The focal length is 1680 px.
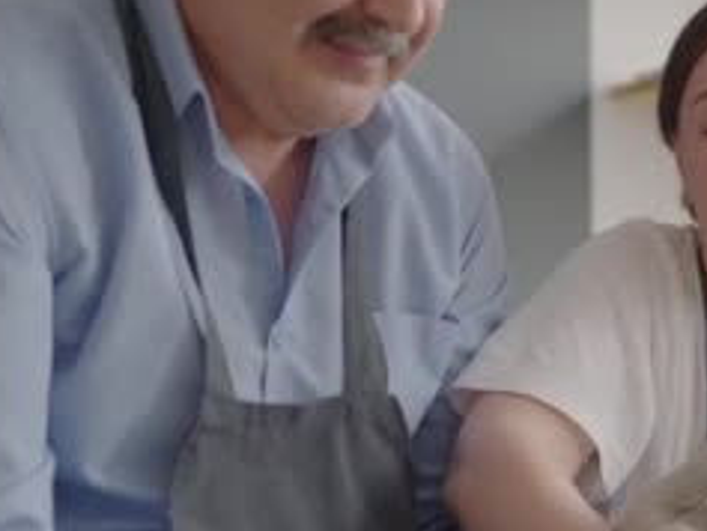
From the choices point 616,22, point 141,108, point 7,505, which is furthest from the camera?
point 616,22

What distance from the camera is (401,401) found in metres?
1.25

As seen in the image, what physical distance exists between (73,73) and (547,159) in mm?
1255

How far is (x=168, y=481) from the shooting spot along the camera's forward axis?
111cm

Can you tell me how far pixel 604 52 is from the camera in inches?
94.1

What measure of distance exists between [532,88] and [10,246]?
135cm

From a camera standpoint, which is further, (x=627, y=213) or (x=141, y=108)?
(x=627, y=213)

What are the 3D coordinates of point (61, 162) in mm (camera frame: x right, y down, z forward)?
(-181, -63, 1069)

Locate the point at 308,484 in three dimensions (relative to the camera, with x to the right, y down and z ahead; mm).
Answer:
(-30, 147, 1131)

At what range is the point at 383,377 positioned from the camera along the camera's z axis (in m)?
1.22

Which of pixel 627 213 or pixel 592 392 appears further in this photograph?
pixel 627 213

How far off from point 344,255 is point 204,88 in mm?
163

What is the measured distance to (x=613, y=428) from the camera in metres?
1.24

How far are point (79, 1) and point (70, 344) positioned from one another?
240 millimetres

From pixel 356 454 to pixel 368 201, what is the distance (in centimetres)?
21

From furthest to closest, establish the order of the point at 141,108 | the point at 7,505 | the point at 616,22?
the point at 616,22 → the point at 141,108 → the point at 7,505

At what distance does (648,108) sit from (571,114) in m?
0.16

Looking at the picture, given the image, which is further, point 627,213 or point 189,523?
point 627,213

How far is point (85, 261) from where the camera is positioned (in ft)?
3.56

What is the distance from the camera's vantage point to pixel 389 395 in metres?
1.21

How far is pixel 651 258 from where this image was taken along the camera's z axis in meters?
1.34

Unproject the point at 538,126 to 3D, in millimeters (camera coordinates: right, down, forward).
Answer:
(250, -188, 2279)

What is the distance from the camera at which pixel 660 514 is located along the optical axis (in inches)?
41.0
